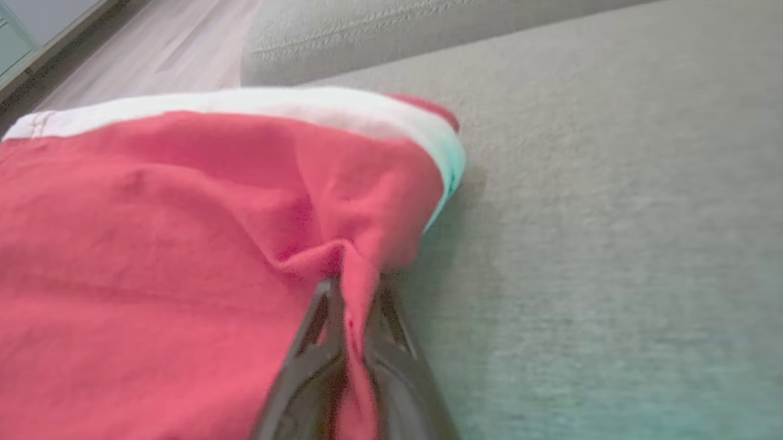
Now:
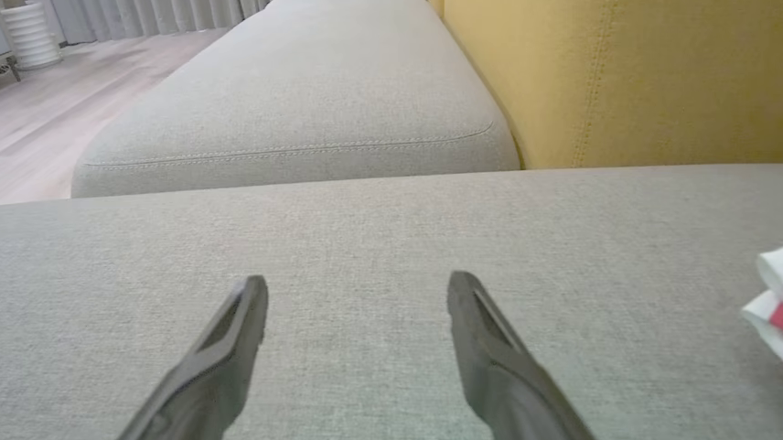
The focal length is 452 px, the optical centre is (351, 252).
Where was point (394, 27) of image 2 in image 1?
out of view
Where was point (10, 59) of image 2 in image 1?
out of view
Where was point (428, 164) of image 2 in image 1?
out of view
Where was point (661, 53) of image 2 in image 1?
out of view
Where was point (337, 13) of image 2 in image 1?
out of view
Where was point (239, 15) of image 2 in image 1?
out of view
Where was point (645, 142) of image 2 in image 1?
out of view
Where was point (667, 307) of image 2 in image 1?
out of view
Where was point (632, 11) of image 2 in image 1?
out of view
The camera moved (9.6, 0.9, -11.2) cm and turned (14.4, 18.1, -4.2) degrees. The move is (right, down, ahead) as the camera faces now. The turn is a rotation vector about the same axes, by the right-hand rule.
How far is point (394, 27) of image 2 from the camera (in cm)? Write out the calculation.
In image 1: out of view, so can't triangulate
Depth ~ 85.7 cm
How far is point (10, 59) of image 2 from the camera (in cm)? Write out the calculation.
In image 1: out of view, so can't triangulate
Depth ~ 264.1 cm
